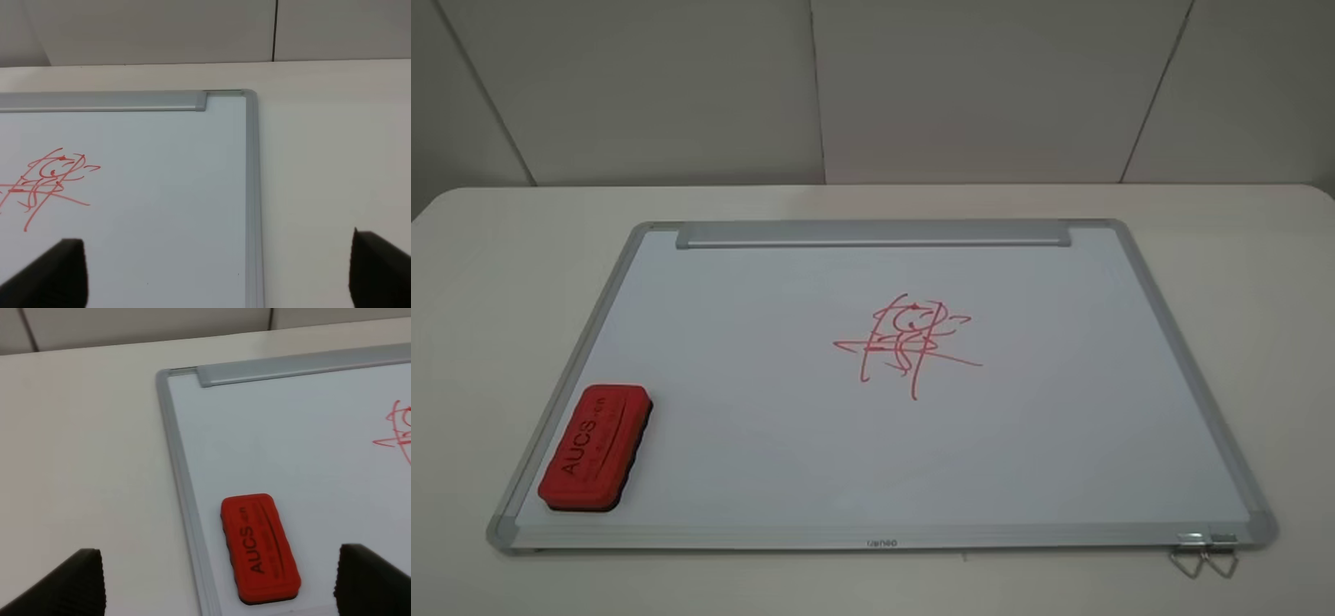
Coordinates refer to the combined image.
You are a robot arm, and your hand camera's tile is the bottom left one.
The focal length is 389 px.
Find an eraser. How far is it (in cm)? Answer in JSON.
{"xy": [260, 549], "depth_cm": 37.9}
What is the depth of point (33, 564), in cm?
39.1
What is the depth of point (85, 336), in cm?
63.6
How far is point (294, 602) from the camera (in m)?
0.369
